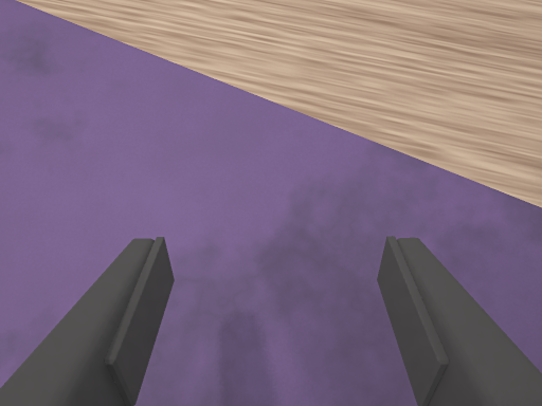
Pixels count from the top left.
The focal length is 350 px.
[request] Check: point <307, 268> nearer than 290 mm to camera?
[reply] yes
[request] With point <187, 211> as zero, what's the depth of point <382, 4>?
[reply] 27 mm
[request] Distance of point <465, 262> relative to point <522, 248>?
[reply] 20 mm
